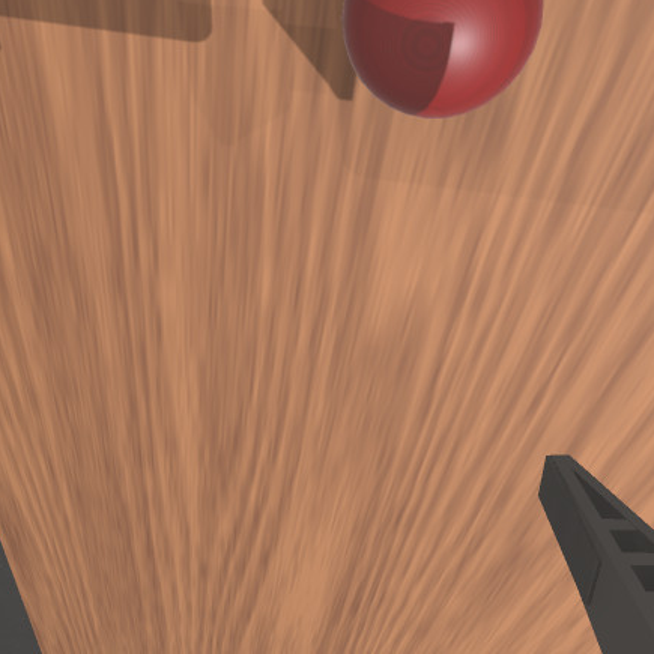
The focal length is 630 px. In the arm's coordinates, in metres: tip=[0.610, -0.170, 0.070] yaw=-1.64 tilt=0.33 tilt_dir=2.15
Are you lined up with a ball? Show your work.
Ball: pixel (442, 18)
Where the gripper would land: (385, 169)
Error right in the image ≈ 0.015 m
Error up in the image ≈ 0.053 m
Image right, in the arm's axes = (cos(yaw), sin(yaw)) = (cos(-1.64), sin(-1.64)) = (-0.069, -0.998)
Image up, in the arm's axes = (-sin(yaw), cos(yaw)) = (0.998, -0.069)
Move = error right × image right + error up × image up = 0.015 × (-0.069, -0.998) + 0.053 × (0.998, -0.069) = (0.052, -0.019) m
New position = tip + move = (0.610, -0.170) + (0.052, -0.019) = (0.662, -0.189) m
Length of the move = √(0.052² + (-0.019)²) = 0.055 m
Lined up (within 0.02 m)? 0.055 ≥ 0.02, so no
